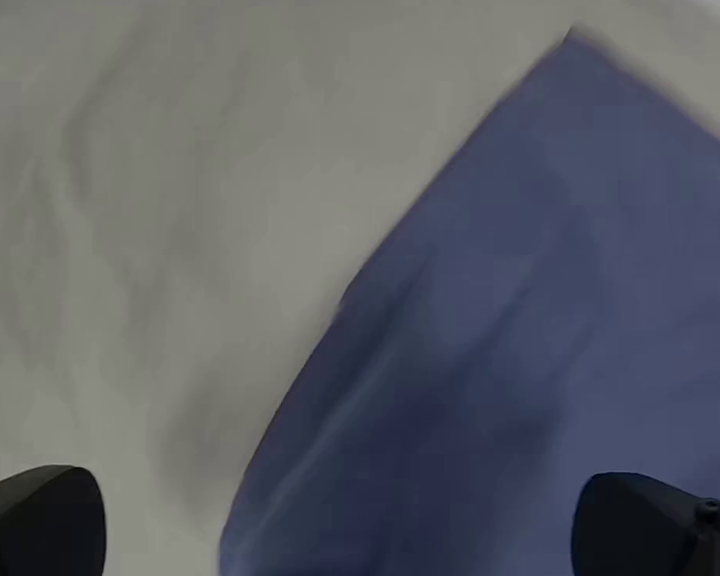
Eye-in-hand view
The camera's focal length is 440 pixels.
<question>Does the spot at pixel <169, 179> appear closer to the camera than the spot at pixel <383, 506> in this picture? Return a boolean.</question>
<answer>false</answer>
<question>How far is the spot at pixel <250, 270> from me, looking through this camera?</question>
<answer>around 20.8 centimetres</answer>
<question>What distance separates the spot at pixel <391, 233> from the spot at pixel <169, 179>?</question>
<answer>around 12.8 centimetres</answer>
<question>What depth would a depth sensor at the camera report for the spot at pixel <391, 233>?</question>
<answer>around 22.6 centimetres</answer>
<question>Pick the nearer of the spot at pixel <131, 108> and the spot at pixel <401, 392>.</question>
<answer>the spot at pixel <401, 392></answer>
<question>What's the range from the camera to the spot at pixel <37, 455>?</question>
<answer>around 15.1 centimetres</answer>
